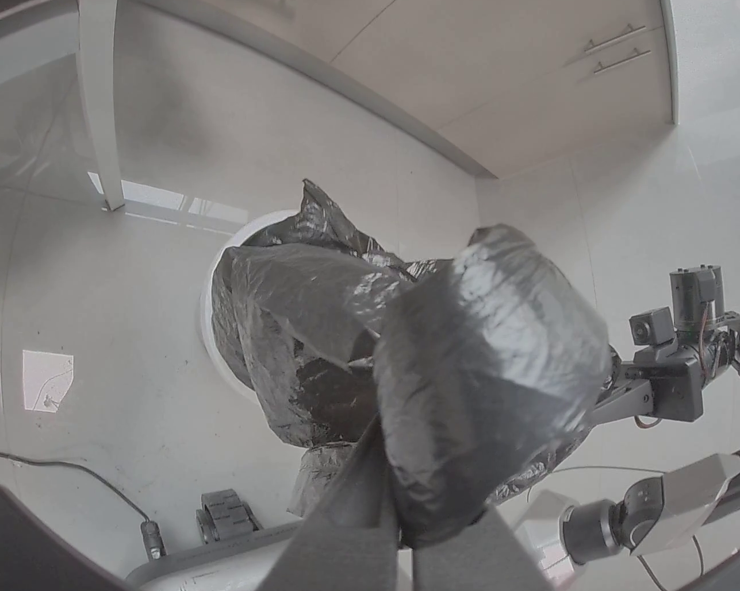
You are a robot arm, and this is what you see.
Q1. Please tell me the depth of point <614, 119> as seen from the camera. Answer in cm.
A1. Approximately 60.0 cm

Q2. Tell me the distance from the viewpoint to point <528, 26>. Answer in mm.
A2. Approximately 395 mm

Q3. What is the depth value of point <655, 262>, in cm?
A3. Approximately 62.1 cm

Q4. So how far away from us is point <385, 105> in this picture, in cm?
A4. Approximately 77.2 cm

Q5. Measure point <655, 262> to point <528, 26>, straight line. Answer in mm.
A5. Approximately 716 mm

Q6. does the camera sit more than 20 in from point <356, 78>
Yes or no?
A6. Yes

